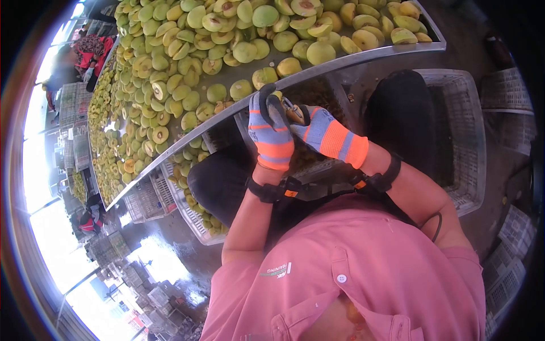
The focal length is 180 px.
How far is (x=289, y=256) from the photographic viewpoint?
9.15 inches

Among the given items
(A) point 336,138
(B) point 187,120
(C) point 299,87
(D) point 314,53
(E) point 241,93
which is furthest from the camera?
(C) point 299,87

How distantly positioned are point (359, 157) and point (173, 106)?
507mm

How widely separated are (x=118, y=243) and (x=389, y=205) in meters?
4.266

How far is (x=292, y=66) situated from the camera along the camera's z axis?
0.312 metres

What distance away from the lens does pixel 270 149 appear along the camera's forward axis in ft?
0.970

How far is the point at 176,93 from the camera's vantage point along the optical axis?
0.400 metres

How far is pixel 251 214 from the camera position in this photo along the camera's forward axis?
1.100 ft

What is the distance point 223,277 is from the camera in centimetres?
27.0

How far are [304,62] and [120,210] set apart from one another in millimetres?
3351

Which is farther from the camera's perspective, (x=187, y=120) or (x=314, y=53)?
(x=187, y=120)

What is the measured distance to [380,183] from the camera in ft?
0.815

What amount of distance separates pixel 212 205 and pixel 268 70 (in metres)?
0.333

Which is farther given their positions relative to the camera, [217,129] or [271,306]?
[217,129]

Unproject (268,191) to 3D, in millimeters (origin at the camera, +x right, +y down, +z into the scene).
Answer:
(-15, 21, 318)

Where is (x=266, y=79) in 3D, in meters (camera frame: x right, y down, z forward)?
(-0.023, -0.221, 0.336)

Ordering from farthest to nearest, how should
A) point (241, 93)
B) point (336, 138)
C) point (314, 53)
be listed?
point (241, 93), point (314, 53), point (336, 138)

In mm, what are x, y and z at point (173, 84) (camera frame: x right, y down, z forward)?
(-288, -268, 368)

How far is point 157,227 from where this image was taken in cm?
155.5

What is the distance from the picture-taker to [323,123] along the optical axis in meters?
0.251

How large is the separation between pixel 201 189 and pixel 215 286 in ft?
0.694

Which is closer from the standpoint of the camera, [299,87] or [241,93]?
[241,93]

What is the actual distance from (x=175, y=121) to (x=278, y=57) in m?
0.394
